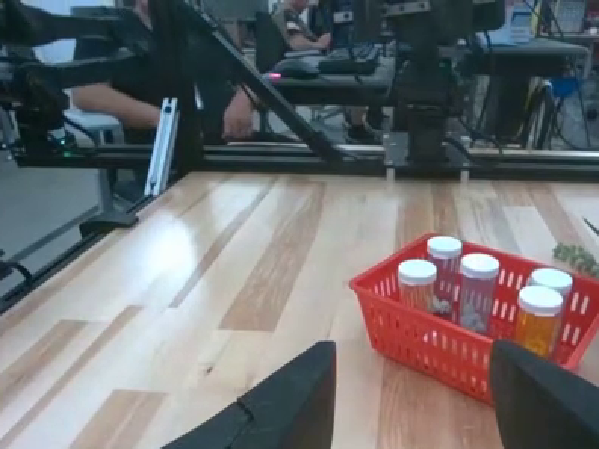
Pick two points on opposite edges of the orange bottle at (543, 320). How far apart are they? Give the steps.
Real span ≈ 2.6 cm
Edge pixels: (517, 318), (560, 322)
Span in the image = √((560 - 517)² + (322 - 318)²) = 43 px
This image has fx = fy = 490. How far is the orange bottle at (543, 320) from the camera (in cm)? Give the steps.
Distance = focal length · real span / span in the image = 490 · 2.6 / 43 = 29.6 cm
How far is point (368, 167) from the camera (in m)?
0.734
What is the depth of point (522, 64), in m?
1.133
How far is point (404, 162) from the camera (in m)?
0.717
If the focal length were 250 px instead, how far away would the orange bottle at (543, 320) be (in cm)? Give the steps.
Distance = focal length · real span / span in the image = 250 · 2.6 / 43 = 15.1 cm
